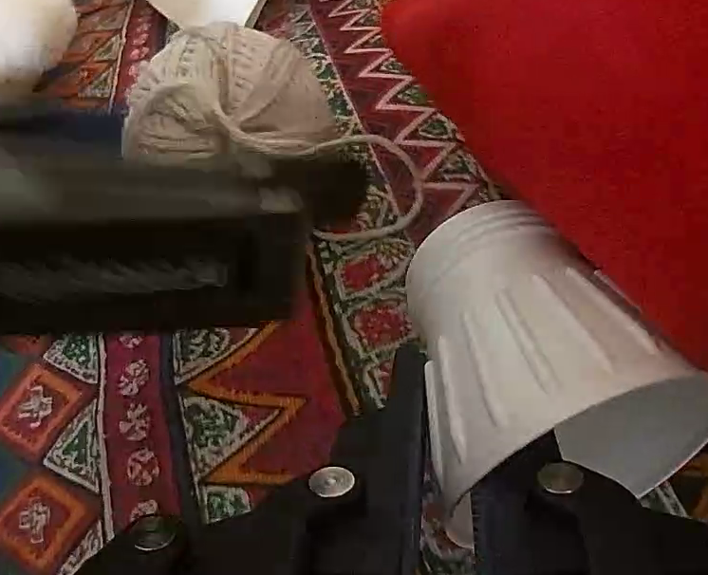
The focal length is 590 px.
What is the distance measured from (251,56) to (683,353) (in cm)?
12.3

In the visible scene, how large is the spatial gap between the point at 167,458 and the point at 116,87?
7.18 inches

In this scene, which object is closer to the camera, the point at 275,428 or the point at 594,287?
the point at 594,287

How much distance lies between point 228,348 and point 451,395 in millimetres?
86

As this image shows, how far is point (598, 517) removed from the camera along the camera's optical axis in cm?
7.1

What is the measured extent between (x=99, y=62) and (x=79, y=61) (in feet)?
0.068

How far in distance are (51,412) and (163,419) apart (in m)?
0.044

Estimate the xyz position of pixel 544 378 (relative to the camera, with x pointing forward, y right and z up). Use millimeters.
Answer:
(93, 31, -16)

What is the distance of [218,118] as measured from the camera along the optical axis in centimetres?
13.6

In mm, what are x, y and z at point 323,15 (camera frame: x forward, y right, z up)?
(233, -16, 115)

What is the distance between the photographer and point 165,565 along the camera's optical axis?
0.070 metres

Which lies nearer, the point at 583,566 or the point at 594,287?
the point at 583,566

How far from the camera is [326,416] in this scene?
153mm

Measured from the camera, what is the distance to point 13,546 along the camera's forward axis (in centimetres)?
14.6

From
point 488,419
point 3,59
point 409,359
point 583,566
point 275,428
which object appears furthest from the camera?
point 3,59

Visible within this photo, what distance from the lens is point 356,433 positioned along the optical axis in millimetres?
99

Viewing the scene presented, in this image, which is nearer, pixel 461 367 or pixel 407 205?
pixel 461 367

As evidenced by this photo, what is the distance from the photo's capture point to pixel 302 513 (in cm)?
8.0

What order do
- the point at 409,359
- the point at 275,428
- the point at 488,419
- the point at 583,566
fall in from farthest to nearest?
the point at 275,428 > the point at 409,359 > the point at 488,419 > the point at 583,566

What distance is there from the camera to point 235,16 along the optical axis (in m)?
0.247

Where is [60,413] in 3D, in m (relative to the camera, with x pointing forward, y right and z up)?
(0.170, -0.095, -0.042)

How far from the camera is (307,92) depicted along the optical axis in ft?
0.494
